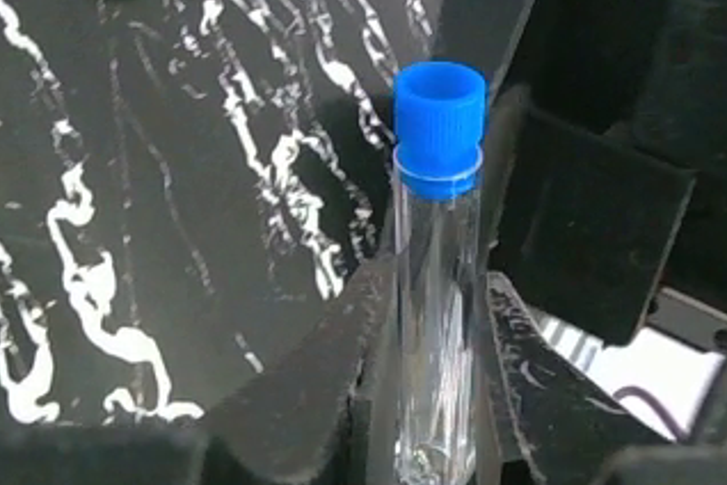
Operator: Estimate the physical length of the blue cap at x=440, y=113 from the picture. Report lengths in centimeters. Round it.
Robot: 2 cm
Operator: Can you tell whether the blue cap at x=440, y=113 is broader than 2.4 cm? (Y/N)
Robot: N
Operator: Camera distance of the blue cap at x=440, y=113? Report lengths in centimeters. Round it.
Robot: 12 cm
